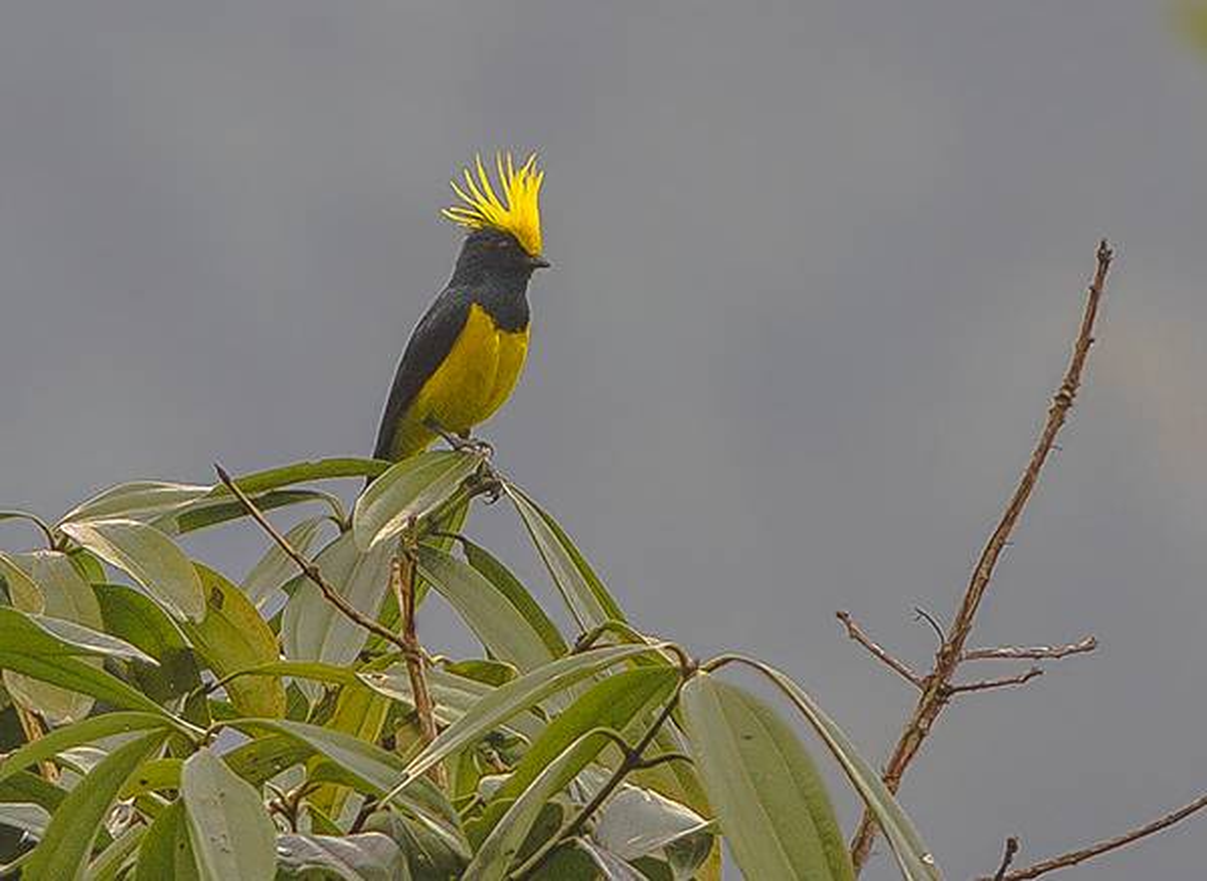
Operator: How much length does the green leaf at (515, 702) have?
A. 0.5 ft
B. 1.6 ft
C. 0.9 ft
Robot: A
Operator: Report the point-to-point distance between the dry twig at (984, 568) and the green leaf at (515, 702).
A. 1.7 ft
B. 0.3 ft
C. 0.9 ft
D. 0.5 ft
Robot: C
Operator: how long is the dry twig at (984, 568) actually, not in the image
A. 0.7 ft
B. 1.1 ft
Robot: B
